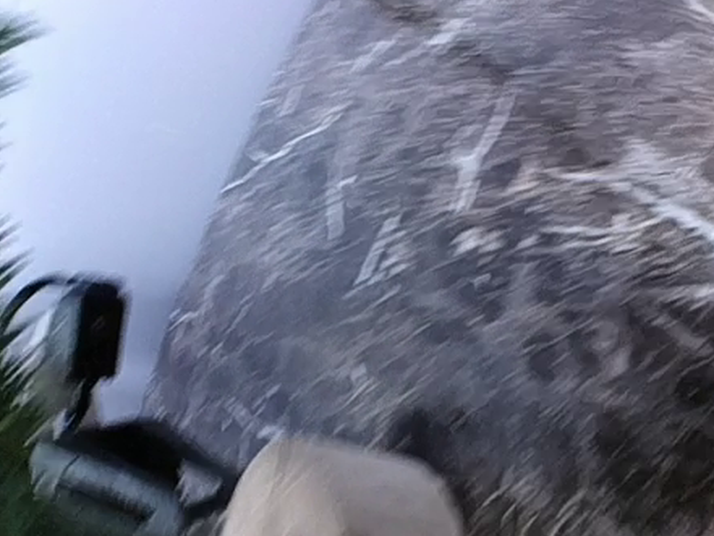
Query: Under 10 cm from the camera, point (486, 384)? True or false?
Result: False.
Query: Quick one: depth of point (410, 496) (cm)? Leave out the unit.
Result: 17.2
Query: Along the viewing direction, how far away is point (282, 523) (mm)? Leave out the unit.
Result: 170
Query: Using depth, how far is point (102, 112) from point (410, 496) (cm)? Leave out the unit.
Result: 63.2
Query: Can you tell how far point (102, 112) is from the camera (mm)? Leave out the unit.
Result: 632
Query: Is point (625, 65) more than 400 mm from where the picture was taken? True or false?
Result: False.
